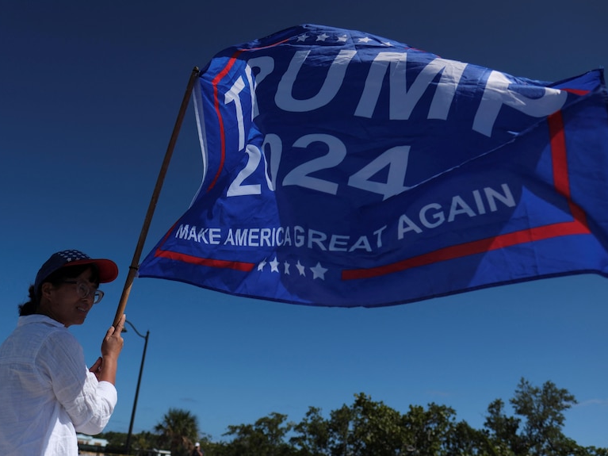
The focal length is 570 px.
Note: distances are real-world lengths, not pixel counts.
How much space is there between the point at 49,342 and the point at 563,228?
8.34 feet

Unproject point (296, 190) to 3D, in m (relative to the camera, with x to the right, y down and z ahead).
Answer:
(-0.05, -0.28, 4.28)

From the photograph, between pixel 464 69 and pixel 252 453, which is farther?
pixel 252 453

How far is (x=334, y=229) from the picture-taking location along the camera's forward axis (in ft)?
12.9

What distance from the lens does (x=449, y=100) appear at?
406 centimetres

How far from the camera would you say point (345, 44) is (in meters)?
4.78

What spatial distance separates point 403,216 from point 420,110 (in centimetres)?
94

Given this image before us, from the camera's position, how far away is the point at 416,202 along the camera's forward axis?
12.0 ft

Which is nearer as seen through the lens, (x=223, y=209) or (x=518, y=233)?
(x=518, y=233)

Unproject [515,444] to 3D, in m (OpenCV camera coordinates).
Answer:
(17.05, 17.44, 46.11)

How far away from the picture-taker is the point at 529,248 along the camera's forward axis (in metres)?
3.10

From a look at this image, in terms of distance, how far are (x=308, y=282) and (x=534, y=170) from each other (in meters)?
1.58

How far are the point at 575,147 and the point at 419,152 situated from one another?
111 cm

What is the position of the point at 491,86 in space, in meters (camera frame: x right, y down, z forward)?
(1.26, -0.95, 3.87)

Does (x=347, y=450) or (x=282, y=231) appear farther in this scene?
(x=347, y=450)

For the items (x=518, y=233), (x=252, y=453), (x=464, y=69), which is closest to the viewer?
(x=518, y=233)

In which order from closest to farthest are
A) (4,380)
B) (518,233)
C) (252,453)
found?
1. (4,380)
2. (518,233)
3. (252,453)

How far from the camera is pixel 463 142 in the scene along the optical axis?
3.87 metres

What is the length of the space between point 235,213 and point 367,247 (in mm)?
1188

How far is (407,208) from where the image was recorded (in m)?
3.69

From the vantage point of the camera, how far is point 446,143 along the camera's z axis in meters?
3.95

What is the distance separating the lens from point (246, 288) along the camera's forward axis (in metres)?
4.02

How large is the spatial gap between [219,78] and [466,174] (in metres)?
2.51
